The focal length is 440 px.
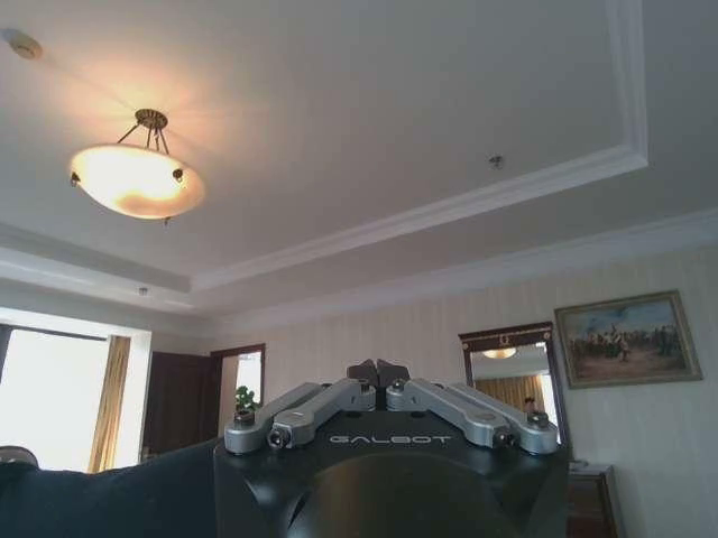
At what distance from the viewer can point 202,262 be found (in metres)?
3.942

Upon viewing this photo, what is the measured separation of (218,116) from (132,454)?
3.962 metres

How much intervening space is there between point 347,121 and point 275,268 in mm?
1871

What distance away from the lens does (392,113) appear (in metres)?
2.117

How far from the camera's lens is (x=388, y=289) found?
4.253 metres

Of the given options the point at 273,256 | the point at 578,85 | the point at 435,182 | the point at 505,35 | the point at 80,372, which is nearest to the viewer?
the point at 505,35

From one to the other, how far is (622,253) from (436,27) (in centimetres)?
241.7

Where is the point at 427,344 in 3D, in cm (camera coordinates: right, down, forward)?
(64.8, 64.4, 389.1)

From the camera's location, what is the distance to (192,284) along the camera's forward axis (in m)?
4.333

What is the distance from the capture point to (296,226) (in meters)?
3.272

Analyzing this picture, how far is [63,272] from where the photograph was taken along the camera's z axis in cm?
362.1

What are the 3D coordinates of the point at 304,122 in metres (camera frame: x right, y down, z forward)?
(-0.246, -0.736, 2.163)

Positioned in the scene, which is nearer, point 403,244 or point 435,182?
point 435,182

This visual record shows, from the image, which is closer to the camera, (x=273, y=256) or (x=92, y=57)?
(x=92, y=57)

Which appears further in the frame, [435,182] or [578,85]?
[435,182]

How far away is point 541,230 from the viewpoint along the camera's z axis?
3193 millimetres

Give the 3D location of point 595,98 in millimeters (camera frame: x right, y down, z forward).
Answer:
(1130, -819, 2052)

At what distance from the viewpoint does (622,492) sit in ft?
9.391

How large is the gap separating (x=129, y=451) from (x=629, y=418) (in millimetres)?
4618

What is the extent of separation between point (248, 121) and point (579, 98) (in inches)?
62.09

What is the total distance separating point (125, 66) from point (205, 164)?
0.728 meters

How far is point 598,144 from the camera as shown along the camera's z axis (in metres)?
2.398

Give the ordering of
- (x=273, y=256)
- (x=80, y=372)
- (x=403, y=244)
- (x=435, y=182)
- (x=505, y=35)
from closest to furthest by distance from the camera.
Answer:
(x=505, y=35) → (x=435, y=182) → (x=403, y=244) → (x=273, y=256) → (x=80, y=372)
